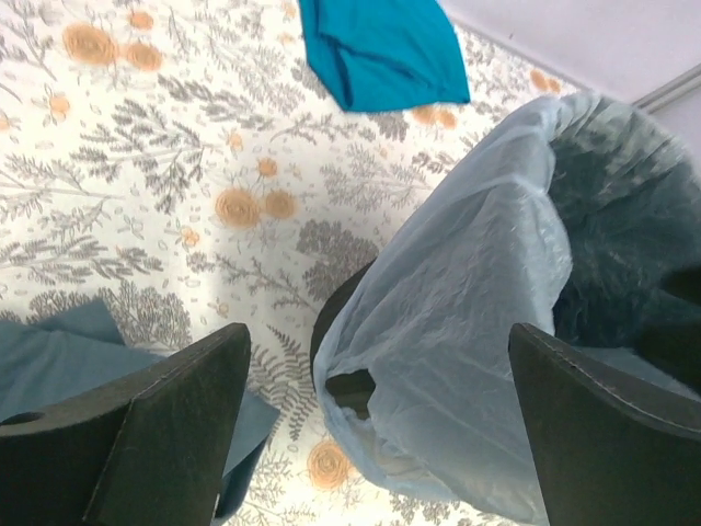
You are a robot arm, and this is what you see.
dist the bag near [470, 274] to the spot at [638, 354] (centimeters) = 9
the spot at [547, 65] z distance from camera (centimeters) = 78
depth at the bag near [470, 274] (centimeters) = 21
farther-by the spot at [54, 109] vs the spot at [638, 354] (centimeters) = 17
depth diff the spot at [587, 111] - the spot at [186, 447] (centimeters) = 15
